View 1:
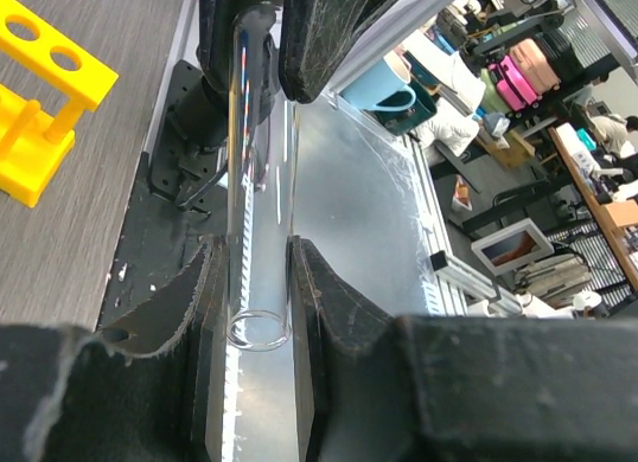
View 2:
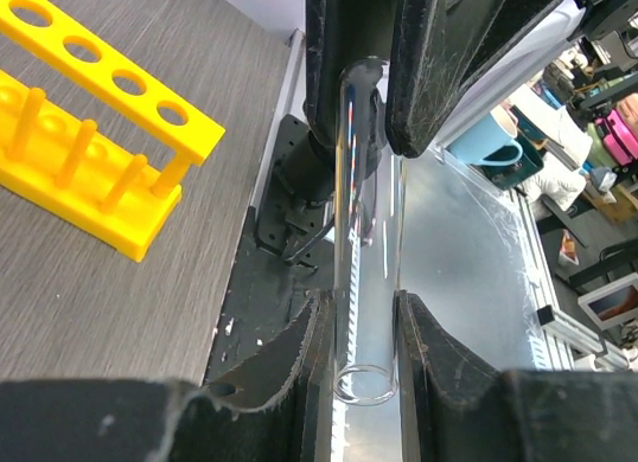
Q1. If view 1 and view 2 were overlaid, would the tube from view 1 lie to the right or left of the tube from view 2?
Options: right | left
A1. left

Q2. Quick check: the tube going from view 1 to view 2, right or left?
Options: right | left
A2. right

